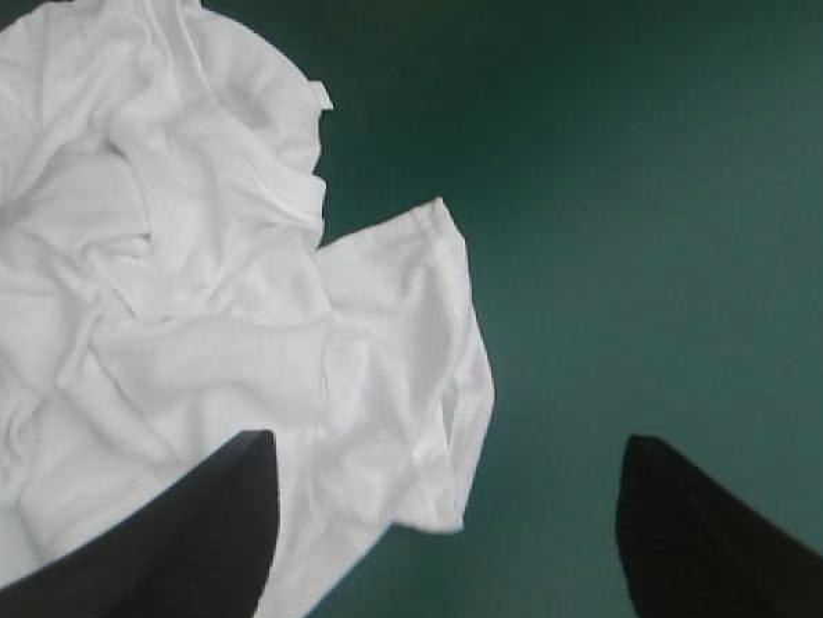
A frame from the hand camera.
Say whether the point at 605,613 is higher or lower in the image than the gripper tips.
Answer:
lower
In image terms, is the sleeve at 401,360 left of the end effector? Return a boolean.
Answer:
true
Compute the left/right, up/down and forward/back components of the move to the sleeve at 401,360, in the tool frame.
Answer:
22 millimetres left, 73 millimetres down, 202 millimetres forward
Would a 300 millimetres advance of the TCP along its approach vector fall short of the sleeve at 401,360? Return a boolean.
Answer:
false
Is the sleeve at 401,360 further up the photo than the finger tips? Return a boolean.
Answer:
true
